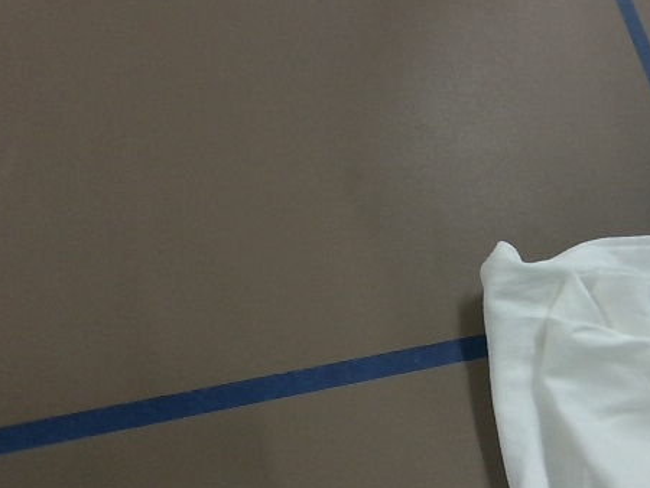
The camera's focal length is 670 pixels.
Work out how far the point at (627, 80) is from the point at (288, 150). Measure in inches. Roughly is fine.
7 in
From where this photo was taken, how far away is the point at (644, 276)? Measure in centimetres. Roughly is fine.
30 cm
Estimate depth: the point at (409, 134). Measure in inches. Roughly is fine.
13 in
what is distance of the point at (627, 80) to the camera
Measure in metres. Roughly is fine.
0.35 m
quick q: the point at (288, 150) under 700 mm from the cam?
yes
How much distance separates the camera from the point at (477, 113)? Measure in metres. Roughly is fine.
0.33 m
